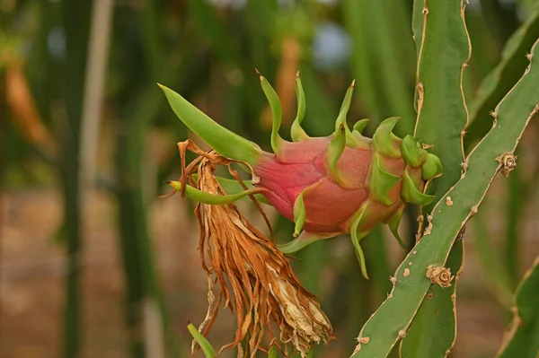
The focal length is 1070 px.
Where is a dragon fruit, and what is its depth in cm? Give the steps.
Location: (322, 170)
Endpoints: (174, 111), (433, 197)
Size in pixels = sqrt((433 - 174)^2 + (197 - 111)^2) = 273 px
Physical size ≈ 14.6 cm
Depth = focal length * physical size / size in pixels = 1070 * 14.6 / 273 = 57.2 cm
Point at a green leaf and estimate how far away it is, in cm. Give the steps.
Location: (212, 130)
Endpoints: (159, 85), (256, 161)
Size in pixels = sqrt((256 - 159)^2 + (161 - 85)^2) = 123 px
Physical size ≈ 6.4 cm
Depth = focal length * physical size / size in pixels = 1070 * 6.4 / 123 = 55.7 cm
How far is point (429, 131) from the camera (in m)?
0.616
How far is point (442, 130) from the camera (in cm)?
61.5
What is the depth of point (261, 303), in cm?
57.0
